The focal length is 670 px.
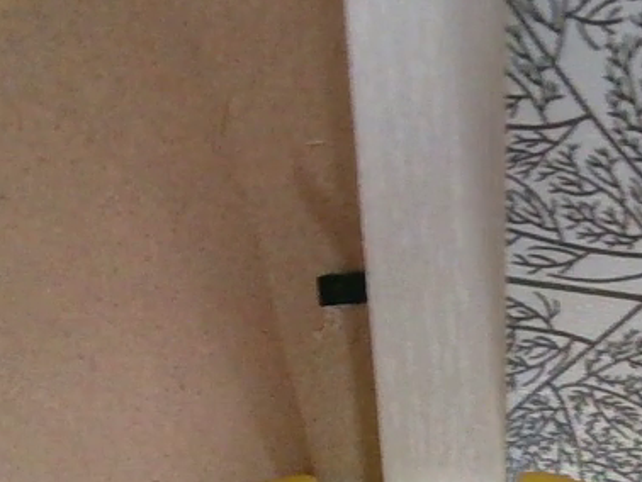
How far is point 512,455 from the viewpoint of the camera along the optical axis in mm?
95

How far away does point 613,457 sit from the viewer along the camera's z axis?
91mm

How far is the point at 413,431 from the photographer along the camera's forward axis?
0.278 ft

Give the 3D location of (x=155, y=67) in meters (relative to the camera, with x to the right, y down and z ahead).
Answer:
(-0.020, -0.021, 0.084)

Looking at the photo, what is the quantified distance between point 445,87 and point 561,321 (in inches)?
1.43

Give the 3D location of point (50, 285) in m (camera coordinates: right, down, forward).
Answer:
(-0.037, 0.006, 0.096)

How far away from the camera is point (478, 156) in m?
0.075

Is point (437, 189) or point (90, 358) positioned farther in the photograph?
point (90, 358)

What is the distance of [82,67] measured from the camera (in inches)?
3.38

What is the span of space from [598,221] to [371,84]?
0.111 ft

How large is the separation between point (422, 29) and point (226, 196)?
0.032m

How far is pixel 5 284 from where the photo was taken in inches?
3.86

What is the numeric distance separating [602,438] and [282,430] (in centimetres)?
4.6

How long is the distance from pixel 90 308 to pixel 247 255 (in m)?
0.024

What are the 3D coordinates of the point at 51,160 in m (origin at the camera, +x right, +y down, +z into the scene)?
(-0.034, -0.010, 0.091)

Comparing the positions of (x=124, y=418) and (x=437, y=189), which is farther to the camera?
(x=124, y=418)

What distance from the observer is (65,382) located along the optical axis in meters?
0.101

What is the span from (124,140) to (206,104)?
0.039ft

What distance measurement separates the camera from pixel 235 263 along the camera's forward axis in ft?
0.293

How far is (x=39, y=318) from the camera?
9.8cm
